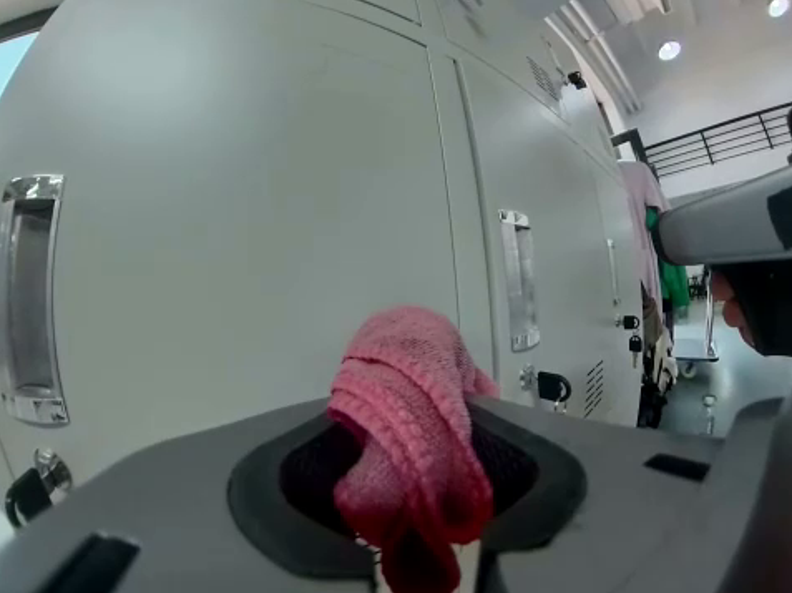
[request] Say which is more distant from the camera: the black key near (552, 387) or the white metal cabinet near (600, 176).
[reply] the white metal cabinet
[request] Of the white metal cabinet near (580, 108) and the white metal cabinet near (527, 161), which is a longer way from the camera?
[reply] the white metal cabinet near (580, 108)
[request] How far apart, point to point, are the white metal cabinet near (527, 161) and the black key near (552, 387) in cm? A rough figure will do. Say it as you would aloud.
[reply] twenty centimetres
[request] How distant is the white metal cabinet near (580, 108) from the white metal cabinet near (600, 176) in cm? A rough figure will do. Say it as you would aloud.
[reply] sixteen centimetres
